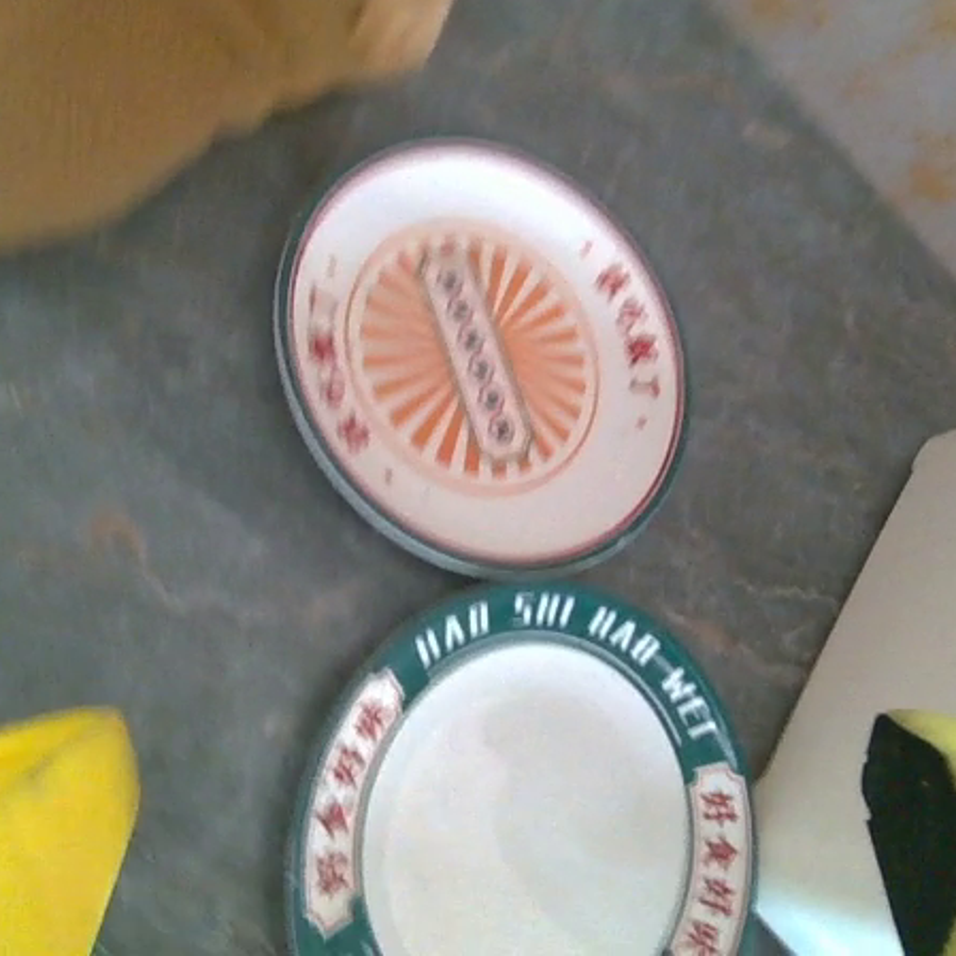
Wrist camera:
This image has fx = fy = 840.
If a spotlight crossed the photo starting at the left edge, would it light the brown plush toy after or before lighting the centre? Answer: before
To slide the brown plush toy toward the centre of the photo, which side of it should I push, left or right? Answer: left
